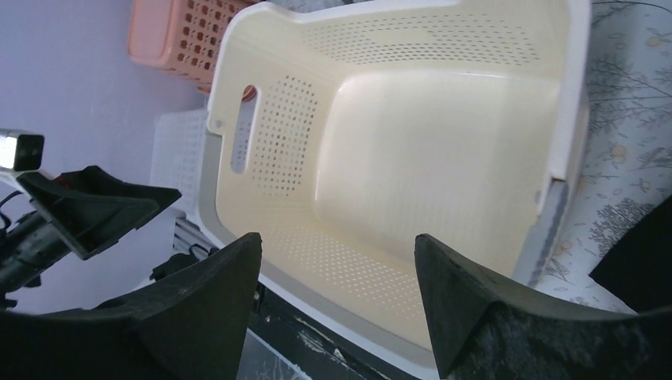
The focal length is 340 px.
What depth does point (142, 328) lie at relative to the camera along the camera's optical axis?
5.9 centimetres

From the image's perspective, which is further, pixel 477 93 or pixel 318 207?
pixel 318 207

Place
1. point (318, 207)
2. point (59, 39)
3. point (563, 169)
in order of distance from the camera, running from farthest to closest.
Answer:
point (59, 39) → point (318, 207) → point (563, 169)

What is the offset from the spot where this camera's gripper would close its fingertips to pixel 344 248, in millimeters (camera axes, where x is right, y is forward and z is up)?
(8, 317, -55)

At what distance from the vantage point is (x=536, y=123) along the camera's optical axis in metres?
0.35

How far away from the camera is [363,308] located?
0.981 feet

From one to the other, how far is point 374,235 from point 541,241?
0.31 meters

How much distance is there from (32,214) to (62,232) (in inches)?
1.83

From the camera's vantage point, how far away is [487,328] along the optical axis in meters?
0.07

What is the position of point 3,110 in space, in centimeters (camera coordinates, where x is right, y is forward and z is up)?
(-61.4, 62.1, 15.3)

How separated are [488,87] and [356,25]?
16.7 centimetres

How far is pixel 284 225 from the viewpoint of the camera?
0.49 metres

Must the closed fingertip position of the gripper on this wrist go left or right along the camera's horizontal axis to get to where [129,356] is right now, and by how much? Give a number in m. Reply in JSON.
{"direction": "left", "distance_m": 0.034}

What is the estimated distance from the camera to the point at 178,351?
0.238ft

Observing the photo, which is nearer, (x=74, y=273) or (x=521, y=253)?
(x=521, y=253)

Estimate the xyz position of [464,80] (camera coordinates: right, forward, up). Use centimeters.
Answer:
(15.0, 40.8, 13.6)

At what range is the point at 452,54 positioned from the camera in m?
0.36

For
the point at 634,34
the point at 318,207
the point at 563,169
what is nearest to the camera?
the point at 563,169

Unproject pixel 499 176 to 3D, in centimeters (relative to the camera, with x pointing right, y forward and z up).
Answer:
(17.7, 37.6, 2.0)

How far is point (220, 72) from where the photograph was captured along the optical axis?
1.319 ft

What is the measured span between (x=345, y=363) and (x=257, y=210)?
25.8cm

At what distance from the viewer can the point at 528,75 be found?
0.36 meters

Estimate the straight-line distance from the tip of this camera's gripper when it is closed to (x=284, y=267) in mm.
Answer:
223

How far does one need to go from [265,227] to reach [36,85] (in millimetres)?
569

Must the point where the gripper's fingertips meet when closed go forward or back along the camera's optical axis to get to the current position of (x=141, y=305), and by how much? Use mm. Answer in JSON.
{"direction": "back", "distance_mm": 81}

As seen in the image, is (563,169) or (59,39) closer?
(563,169)

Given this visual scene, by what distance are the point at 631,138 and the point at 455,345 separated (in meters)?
0.32
